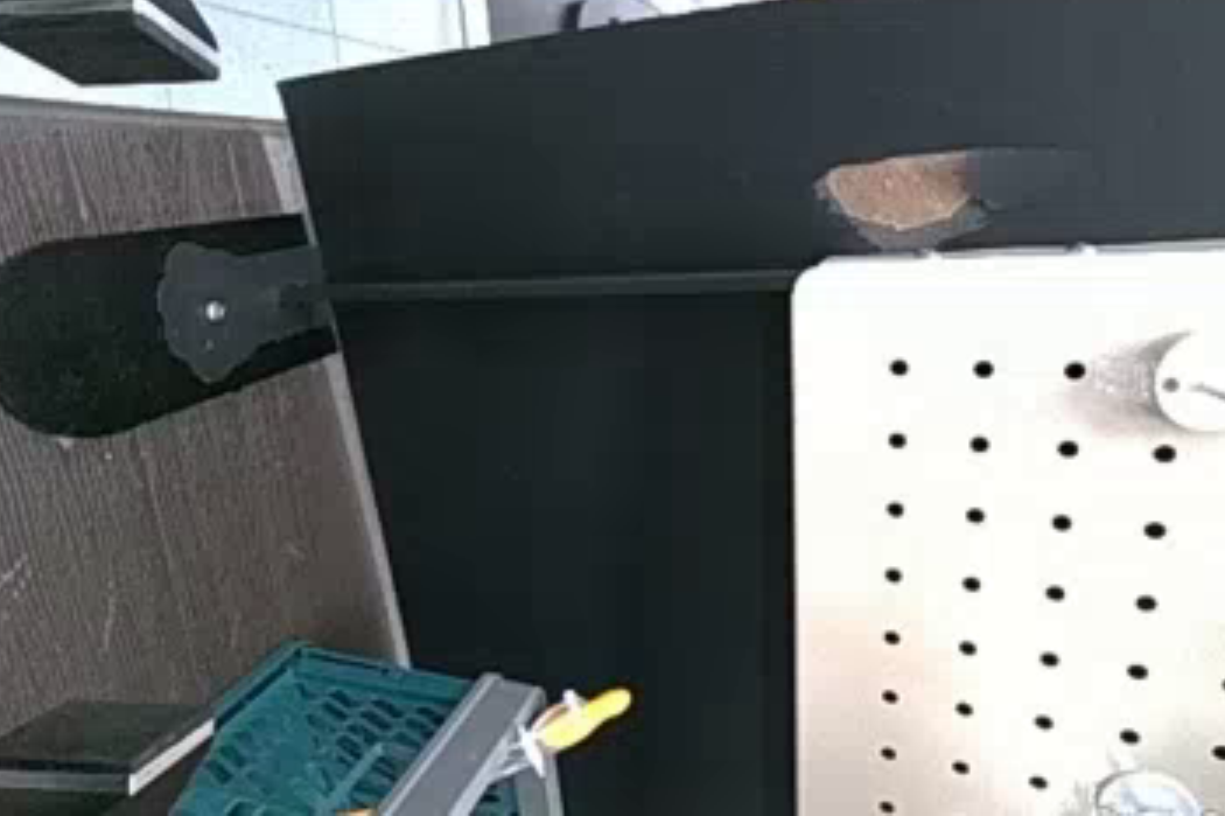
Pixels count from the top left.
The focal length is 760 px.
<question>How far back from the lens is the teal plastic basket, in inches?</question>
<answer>14.3 inches</answer>
